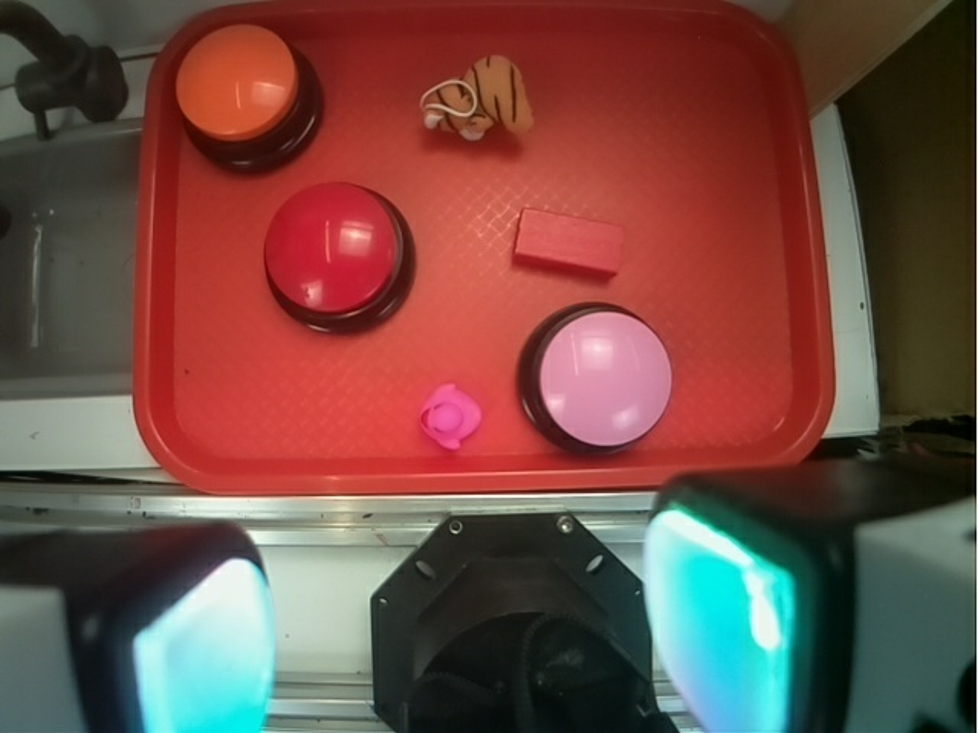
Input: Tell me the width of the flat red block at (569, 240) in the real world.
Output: 31 mm.
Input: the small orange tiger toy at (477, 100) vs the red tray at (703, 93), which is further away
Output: The red tray.
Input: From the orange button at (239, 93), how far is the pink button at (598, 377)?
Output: 247 mm.
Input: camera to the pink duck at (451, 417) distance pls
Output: 277 mm.
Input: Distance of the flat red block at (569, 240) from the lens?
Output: 284 mm.
